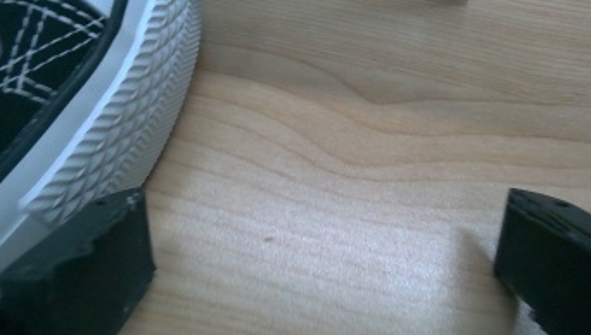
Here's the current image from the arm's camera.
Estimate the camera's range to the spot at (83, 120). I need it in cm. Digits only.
8.2
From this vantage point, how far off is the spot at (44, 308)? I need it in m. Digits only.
0.052
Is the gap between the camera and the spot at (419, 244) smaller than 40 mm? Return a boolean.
False
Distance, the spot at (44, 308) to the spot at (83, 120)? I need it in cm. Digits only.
4.4
